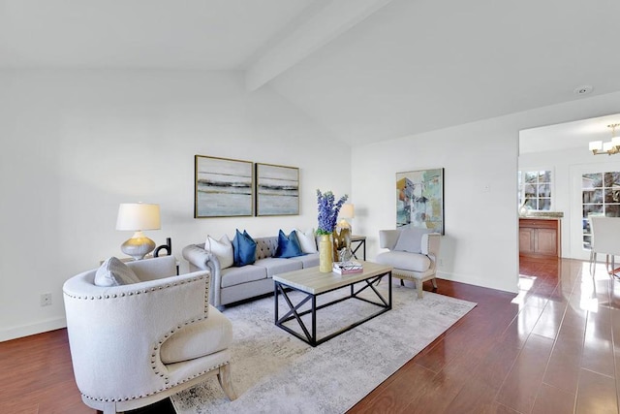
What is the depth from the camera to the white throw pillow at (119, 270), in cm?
160.0
